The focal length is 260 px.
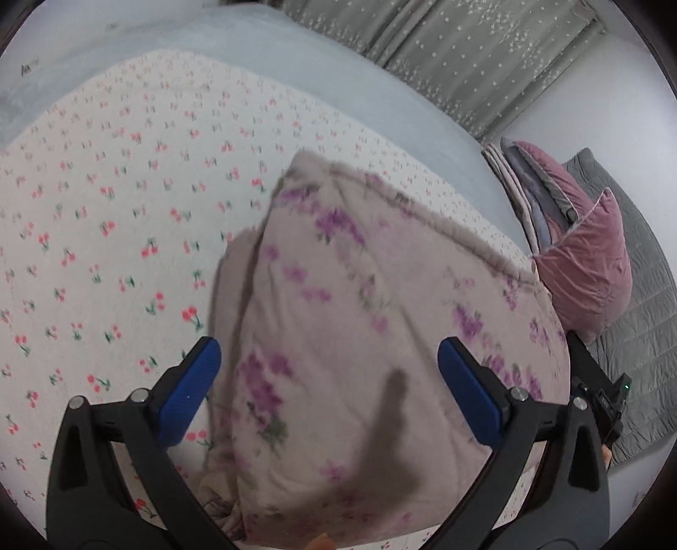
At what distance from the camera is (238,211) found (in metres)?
0.21

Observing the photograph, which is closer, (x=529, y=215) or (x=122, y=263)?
(x=122, y=263)

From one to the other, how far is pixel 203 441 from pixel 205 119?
12.41 inches

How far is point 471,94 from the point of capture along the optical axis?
1.57 meters

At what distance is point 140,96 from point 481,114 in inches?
97.47

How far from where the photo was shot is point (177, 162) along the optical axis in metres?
0.20

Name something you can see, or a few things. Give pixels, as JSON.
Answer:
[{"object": "folded garment", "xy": [381, 317]}, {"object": "matt cherry-print sheet", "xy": [106, 212]}, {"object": "pink cushion", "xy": [588, 271]}]

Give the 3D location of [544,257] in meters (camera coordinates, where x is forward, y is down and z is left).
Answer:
(0.525, -0.047, -0.574)

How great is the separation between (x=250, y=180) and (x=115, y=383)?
0.21m

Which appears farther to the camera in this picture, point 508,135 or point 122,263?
point 508,135

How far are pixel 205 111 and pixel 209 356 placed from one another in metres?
0.30

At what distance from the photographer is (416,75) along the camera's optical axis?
60.92 inches

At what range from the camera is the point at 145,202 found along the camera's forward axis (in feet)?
0.56

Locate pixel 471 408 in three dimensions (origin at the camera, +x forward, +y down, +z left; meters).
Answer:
(0.079, 0.050, -0.053)

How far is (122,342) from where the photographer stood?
0.12m

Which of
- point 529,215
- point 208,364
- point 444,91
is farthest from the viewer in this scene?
point 444,91

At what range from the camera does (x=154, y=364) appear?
0.420ft

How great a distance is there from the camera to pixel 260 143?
0.27 metres
